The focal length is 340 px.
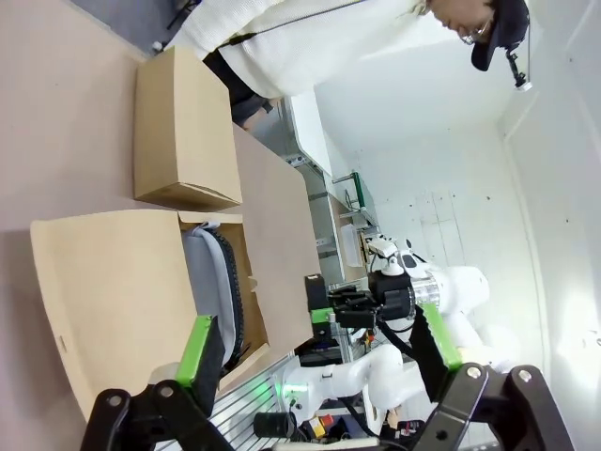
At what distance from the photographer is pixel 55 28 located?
0.32 meters

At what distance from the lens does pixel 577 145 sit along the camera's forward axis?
6.366ft

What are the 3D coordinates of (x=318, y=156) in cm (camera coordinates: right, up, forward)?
(9.2, 36.6, 165.8)

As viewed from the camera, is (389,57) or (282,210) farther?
(389,57)

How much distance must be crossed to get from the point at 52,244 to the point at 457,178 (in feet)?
11.29

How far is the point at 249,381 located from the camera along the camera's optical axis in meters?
0.89

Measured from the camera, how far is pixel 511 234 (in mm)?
2912

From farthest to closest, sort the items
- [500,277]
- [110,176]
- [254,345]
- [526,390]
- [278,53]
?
[500,277], [278,53], [254,345], [110,176], [526,390]

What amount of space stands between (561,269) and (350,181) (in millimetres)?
2078

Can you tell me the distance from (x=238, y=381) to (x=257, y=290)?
8.91 inches

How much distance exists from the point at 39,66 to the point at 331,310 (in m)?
0.57

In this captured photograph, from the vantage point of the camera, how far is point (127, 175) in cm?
44.3

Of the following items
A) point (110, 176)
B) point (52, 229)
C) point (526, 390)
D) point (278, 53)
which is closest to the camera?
point (526, 390)

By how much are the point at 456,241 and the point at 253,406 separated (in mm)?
2788

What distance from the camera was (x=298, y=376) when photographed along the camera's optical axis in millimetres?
1065

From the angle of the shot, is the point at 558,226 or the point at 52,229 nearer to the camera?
the point at 52,229

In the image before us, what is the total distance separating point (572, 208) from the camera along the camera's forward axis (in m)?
2.16

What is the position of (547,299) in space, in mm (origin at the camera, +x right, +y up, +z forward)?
(2399, -668, 2661)

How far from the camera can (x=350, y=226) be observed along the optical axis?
242.6 centimetres

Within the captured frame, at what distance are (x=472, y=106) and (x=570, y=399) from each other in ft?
9.70

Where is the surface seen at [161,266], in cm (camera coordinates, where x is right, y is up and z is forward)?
(-15.9, -4.1, 36.7)

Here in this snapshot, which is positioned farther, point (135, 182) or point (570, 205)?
point (570, 205)

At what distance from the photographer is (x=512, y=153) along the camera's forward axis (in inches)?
117.40
